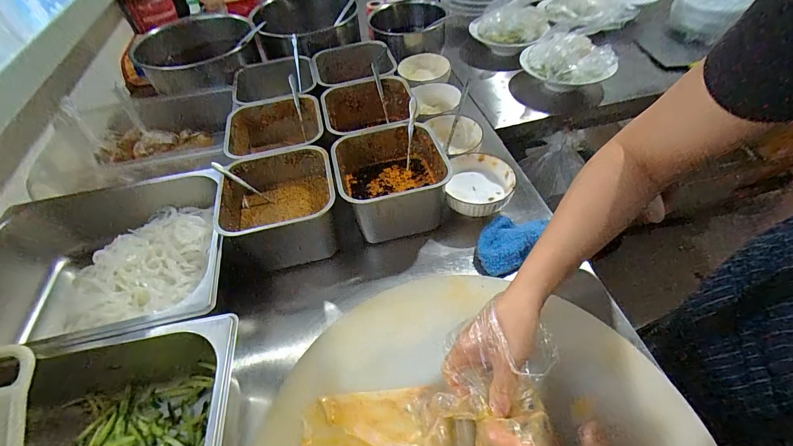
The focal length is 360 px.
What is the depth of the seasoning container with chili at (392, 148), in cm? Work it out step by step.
Edge pixels: (337, 192), (450, 164)
Actual span: about 18.3 cm
Span in the image = sqrt((450 - 337)^2 + (192 - 164)^2) = 116 px
Depth = focal length * actual span / span in the image = 360 * 18.3 / 116 = 56.8 cm
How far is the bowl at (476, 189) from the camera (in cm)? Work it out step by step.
Edge pixels: (446, 184), (516, 184)
Actual span: about 11.2 cm
Span in the image = 516 - 446 = 70 px
Depth = focal length * actual span / span in the image = 360 * 11.2 / 70 = 57.6 cm
